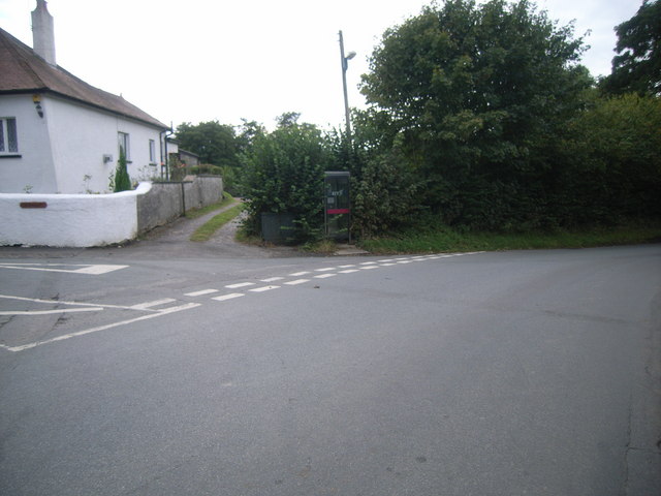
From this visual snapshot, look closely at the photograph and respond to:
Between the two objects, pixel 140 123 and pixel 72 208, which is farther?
pixel 140 123

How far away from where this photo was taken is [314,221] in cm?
1541

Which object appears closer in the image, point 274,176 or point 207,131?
point 274,176

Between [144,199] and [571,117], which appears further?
[571,117]

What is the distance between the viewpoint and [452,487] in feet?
9.28

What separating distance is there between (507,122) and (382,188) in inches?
218

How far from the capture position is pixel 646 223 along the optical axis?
23.1 m

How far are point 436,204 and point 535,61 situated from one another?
625 cm

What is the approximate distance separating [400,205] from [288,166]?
420cm

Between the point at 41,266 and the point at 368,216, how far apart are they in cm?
963

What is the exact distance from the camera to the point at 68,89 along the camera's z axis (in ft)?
61.5

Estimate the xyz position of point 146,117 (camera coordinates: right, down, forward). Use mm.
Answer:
(-10273, -7280, 26000)

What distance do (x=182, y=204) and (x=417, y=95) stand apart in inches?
391

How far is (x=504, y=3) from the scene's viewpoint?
1678 cm

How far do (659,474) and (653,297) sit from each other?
689cm

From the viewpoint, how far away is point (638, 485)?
9.43ft

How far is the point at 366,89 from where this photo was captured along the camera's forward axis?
1817cm

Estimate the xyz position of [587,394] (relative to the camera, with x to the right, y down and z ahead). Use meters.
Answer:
(2.30, 1.31, 4.19)

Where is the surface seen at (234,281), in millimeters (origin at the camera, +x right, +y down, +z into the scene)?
(-1875, 659, 9156)

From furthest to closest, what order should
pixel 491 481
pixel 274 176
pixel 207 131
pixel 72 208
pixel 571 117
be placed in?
pixel 207 131 → pixel 571 117 → pixel 274 176 → pixel 72 208 → pixel 491 481

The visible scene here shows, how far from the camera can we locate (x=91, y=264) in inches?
412

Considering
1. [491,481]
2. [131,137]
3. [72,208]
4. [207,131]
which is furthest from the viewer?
[207,131]

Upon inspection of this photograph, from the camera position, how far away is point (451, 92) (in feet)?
53.6
